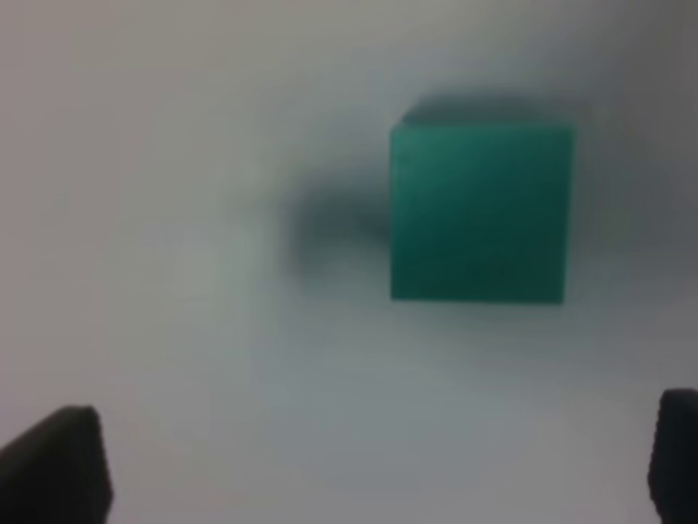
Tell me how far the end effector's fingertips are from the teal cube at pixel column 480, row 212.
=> About 2.4 in.
